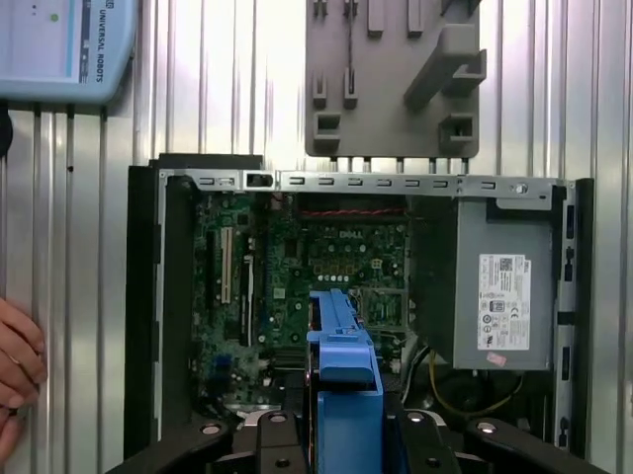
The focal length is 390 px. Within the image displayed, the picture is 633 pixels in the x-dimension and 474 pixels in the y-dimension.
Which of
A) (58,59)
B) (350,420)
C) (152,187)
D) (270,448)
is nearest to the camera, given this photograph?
(270,448)

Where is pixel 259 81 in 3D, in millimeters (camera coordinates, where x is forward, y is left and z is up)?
(473, 66, 194)

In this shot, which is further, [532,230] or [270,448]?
[532,230]

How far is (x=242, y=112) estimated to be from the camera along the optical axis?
0.474 metres

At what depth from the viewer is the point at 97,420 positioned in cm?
47.3

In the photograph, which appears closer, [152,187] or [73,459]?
[152,187]

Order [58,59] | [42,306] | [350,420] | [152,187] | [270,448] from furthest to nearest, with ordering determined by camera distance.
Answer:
[42,306]
[58,59]
[152,187]
[350,420]
[270,448]

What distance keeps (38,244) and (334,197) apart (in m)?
0.386

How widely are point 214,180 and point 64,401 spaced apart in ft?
1.228

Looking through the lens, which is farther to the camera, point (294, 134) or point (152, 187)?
point (294, 134)

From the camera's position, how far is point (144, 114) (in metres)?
0.473

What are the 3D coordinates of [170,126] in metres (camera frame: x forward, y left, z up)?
(0.473, 0.174, 0.139)

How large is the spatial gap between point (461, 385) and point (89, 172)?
0.516 m

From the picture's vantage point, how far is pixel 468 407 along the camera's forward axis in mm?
465

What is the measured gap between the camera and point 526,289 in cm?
31.6

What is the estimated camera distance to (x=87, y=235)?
47.2 cm

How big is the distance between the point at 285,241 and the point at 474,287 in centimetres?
21.7

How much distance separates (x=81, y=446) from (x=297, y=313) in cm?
31.3

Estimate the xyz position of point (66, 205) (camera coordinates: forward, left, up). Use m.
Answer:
(0.472, 0.300, 0.043)

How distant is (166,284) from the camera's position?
0.315 metres

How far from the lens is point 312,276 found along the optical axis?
45.5 centimetres

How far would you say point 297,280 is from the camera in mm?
455

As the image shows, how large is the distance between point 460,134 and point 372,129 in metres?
0.101
